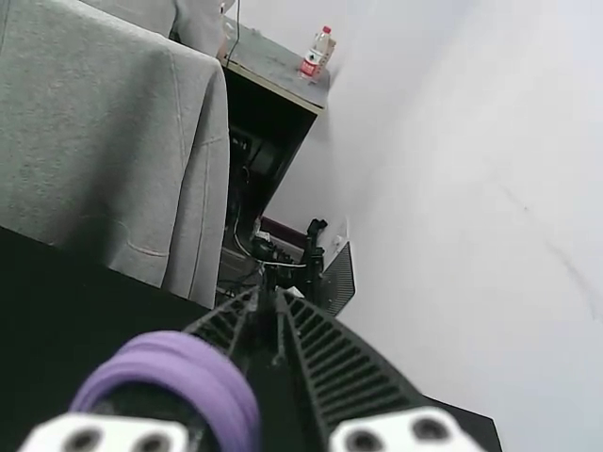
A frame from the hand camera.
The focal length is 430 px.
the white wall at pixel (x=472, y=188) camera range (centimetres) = 95
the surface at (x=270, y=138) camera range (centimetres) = 179
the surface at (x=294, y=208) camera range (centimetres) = 193
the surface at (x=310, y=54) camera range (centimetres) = 162
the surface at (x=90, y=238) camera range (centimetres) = 75
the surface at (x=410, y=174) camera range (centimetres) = 128
